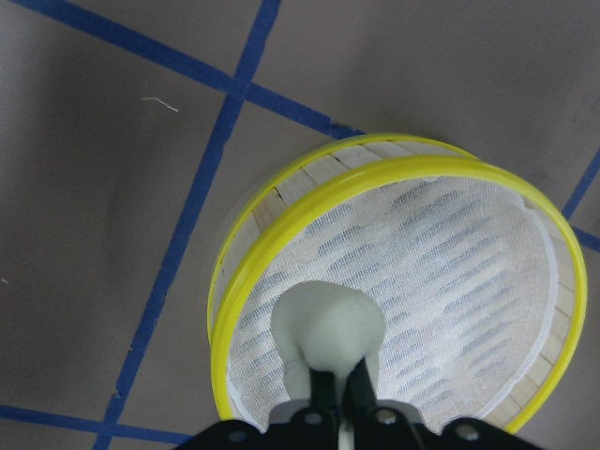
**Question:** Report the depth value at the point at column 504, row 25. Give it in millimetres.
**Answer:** 250

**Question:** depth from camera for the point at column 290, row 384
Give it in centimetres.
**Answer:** 14.8

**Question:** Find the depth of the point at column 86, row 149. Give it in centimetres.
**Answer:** 22.5

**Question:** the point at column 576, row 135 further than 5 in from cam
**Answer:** yes

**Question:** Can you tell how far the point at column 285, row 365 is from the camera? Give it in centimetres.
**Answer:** 15.7

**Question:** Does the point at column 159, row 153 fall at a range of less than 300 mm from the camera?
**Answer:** yes

